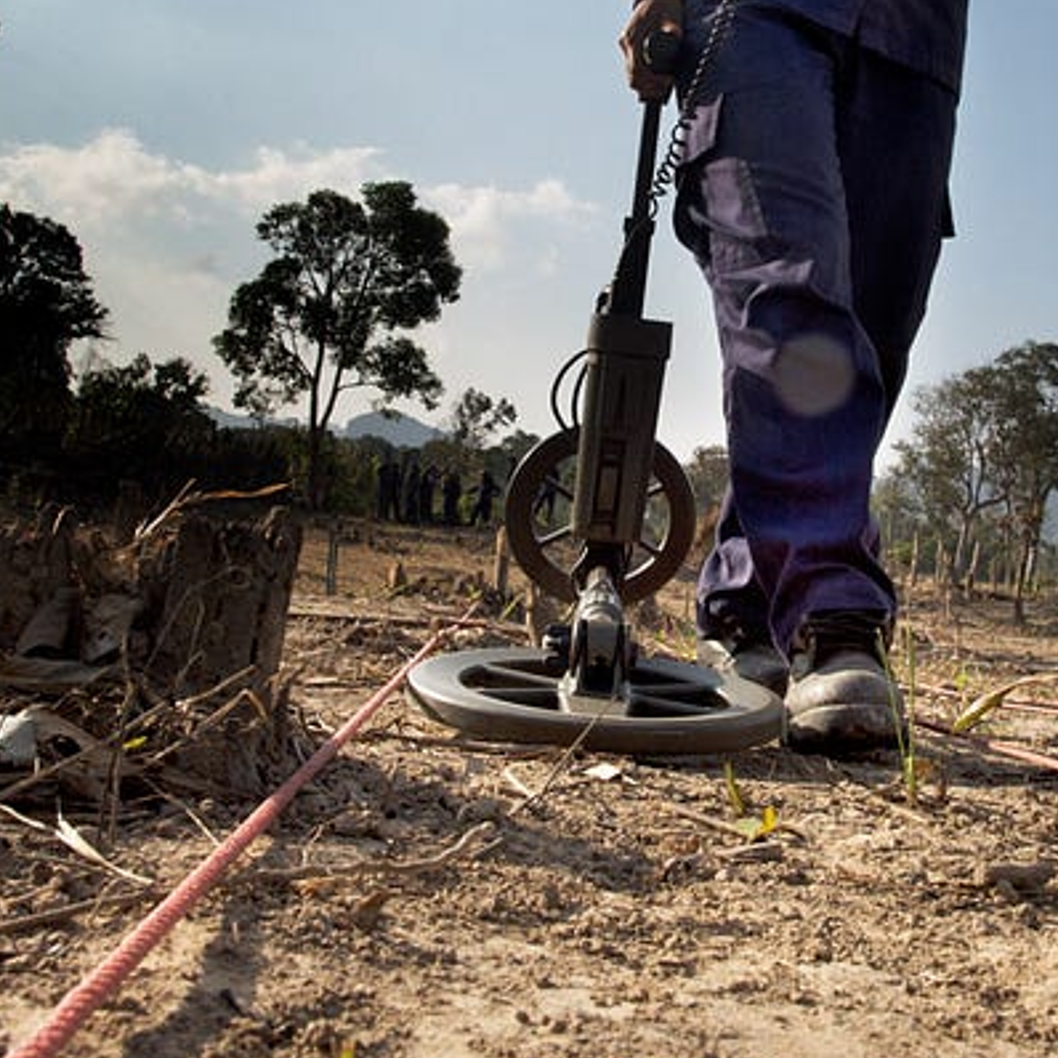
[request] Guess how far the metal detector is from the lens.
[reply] Approximately 1.69 m
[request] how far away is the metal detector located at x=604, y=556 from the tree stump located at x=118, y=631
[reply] Approximately 0.59 m
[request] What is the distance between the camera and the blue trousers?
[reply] Approximately 1.72 m
